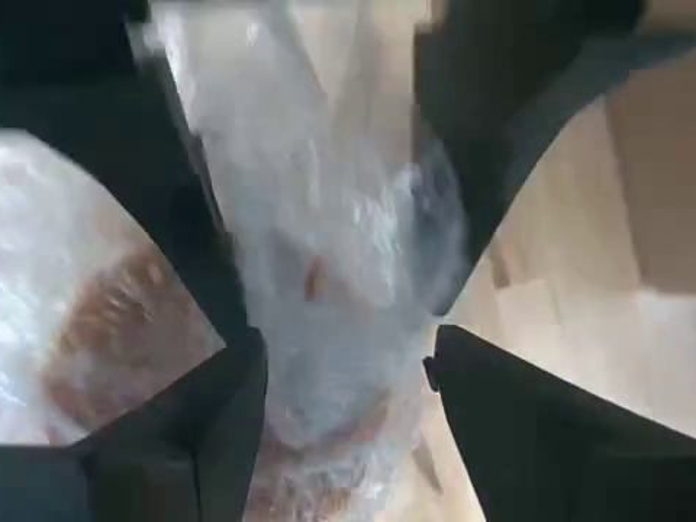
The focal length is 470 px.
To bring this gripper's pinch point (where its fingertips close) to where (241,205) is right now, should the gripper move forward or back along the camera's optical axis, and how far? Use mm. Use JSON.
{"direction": "forward", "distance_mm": 89}

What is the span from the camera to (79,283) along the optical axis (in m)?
0.190

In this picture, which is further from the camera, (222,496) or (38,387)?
(38,387)

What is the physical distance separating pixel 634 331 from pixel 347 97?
0.686 ft

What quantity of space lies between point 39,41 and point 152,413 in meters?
0.063

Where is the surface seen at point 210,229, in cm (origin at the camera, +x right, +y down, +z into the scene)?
(-3.5, -0.8, 11.7)

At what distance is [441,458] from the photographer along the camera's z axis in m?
0.240

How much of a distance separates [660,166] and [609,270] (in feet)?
0.197

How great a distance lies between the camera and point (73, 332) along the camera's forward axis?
0.188 m

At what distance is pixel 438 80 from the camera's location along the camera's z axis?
5.19 inches

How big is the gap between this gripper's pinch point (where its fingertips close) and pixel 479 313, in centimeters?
15.5

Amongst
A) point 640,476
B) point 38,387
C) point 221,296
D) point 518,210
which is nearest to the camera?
point 640,476

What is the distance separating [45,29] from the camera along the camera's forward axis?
2.83 inches

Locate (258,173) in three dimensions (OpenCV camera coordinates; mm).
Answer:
(-39, -38, 203)

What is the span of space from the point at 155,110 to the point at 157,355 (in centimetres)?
13.8

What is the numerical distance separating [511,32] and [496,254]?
0.160m

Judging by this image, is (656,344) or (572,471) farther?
(656,344)

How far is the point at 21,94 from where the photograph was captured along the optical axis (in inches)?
3.04

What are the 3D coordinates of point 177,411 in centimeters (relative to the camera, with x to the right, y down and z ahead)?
(-2.4, 2.1, 6.3)

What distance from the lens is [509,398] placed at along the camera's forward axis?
0.250 feet

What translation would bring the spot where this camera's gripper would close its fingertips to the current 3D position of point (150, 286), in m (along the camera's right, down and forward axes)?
(-0.087, -0.008, 0.089)

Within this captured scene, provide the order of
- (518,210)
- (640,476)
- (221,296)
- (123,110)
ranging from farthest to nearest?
(518,210) > (221,296) > (123,110) > (640,476)

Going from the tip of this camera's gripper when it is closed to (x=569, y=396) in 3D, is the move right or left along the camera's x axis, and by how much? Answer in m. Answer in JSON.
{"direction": "right", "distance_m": 0.032}

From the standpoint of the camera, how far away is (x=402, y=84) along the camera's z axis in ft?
0.765

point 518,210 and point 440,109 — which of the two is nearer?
point 440,109

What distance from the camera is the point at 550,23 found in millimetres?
104

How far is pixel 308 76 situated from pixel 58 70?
0.155 m
